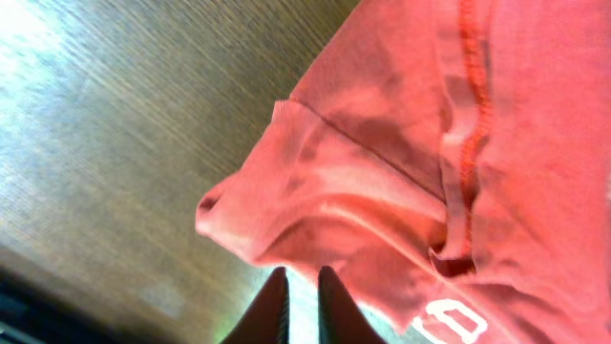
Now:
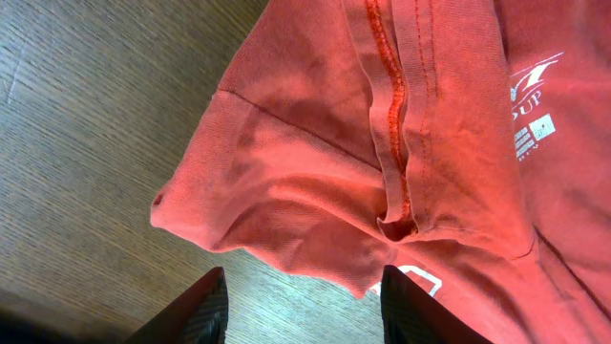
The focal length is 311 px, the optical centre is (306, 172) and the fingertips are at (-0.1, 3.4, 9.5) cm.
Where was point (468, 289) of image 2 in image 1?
[516, 336]
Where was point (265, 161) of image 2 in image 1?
[323, 176]
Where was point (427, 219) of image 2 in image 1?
[487, 261]
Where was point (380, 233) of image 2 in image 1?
[430, 266]
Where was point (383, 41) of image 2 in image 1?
[473, 64]
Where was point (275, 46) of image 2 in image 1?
[355, 57]
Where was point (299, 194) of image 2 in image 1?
[349, 214]
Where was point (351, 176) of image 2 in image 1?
[411, 204]
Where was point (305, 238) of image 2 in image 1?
[350, 260]
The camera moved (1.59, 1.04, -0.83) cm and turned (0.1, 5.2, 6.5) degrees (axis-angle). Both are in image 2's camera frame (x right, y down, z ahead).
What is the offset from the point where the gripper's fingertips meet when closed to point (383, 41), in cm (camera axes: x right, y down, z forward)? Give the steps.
Match in image 1: (473, 64)
Lens distortion: small
Corrected for the turn = (473, 64) rotated by (-0.1, -5.2, -6.5) degrees = (426, 53)
Shift in x = 426 − 383 = 43 px
Pixels from centre = 426 − 306 = 120 px
Depth = (focal length × move right − pixels from centre × move ahead) ÷ shift = (311 × 1.59 − 120 × (-0.83)) ÷ 43 = (494.49 − (-99.6)) ÷ 43 = 594.09 ÷ 43 = 13.8 cm
Right of the camera = (x − centre x) × depth ÷ focal length = (383 − 306) × 13.8 ÷ 311 = 3.4 cm
Down from the camera = (y − centre y) × depth ÷ focal length = (41 − 172) × 13.8 ÷ 311 = -5.8 cm
Offset = (right, down, depth) − fingertips = (3.4, -5.8, 13.8) − (-0.1, 3.4, 9.5) = (3.5, -9.2, 4.3) cm
Would closing now pinch that exact spot? no
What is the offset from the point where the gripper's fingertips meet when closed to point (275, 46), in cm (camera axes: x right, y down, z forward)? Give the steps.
Match in image 1: (355, 57)
Lens distortion: small
Corrected for the turn = (355, 57) rotated by (-0.1, -5.2, -6.5) degrees = (313, 55)
Shift in x = 313 − 275 = 38 px
Pixels from centre = 313 − 306 = 7 px
Depth = (focal length × move right − pixels from centre × move ahead) ÷ shift = (311 × 1.59 − 7 × (-0.83)) ÷ 38 = (494.49 − (-5.81)) ÷ 38 = 500.3 ÷ 38 = 13.2 cm
Right of the camera = (x − centre x) × depth ÷ focal length = (275 − 306) × 13.2 ÷ 311 = -1.3 cm
Down from the camera = (y − centre y) × depth ÷ focal length = (46 − 172) × 13.2 ÷ 311 = -5.3 cm
Offset = (right, down, depth) − fingertips = (-1.3, -5.3, 13.2) − (-0.1, 3.4, 9.5) = (-1.2, -8.7, 3.7) cm
Would closing now pinch that exact spot? no
